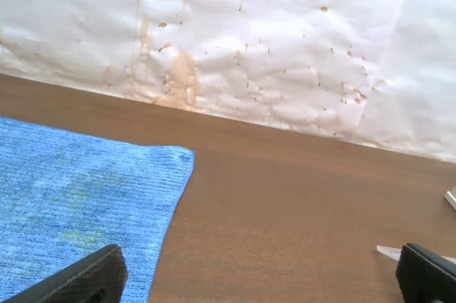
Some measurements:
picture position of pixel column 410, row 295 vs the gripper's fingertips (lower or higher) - lower
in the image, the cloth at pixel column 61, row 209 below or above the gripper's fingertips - above
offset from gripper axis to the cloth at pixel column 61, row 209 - 0.221 m to the left and 0.112 m down
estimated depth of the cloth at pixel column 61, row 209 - 0.305 m
